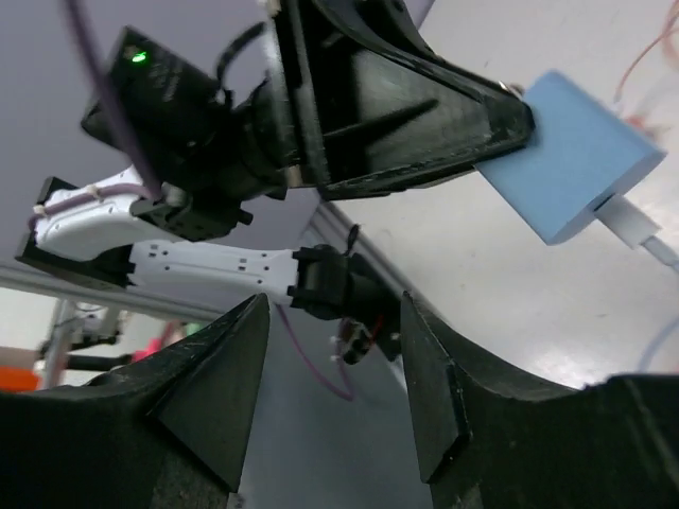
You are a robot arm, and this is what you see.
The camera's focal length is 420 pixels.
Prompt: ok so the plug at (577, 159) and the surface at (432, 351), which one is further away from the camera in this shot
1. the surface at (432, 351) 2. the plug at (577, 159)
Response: 2. the plug at (577, 159)

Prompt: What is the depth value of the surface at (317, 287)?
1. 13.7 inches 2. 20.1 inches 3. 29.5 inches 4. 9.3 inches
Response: 2. 20.1 inches

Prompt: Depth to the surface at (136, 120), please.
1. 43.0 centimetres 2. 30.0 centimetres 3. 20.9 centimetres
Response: 3. 20.9 centimetres

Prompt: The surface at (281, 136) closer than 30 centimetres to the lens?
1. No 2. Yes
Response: 2. Yes

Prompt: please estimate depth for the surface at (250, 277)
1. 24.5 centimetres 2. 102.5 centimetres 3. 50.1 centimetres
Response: 3. 50.1 centimetres

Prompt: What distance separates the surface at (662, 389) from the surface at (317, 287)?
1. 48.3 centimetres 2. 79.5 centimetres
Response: 1. 48.3 centimetres

